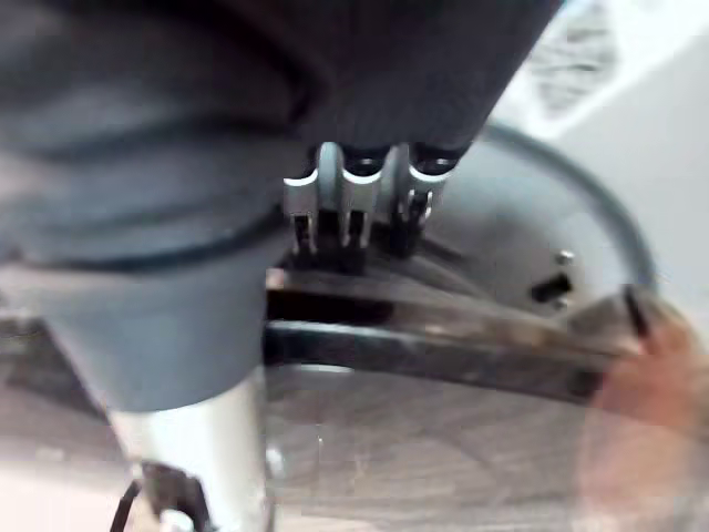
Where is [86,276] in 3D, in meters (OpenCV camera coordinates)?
(-0.037, 0.000, 0.048)

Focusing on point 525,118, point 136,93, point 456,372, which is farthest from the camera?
point 525,118

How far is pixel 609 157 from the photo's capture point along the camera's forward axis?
17.2 cm

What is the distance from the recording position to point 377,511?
0.130 m

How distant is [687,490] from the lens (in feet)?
0.486

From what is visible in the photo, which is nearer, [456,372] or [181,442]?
[181,442]

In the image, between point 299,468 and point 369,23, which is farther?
point 299,468

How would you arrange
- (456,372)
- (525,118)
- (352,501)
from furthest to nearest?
(525,118)
(352,501)
(456,372)

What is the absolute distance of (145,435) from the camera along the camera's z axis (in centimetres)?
6.4

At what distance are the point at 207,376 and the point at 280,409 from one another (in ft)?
0.141

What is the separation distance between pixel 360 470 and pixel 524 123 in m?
0.173

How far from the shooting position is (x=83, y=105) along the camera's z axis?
0.111ft

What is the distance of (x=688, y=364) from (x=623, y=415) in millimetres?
26

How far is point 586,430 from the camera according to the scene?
107 mm

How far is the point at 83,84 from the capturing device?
0.118 feet

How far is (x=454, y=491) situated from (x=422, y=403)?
51 mm

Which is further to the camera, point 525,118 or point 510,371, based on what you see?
point 525,118

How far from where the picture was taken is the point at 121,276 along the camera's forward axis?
49mm

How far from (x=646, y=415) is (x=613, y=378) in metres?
0.022

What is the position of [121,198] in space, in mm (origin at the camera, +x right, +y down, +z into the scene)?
(-26, -9, 39)

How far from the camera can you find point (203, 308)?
5.1cm

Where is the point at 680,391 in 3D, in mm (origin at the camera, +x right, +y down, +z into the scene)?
(110, 37, 108)
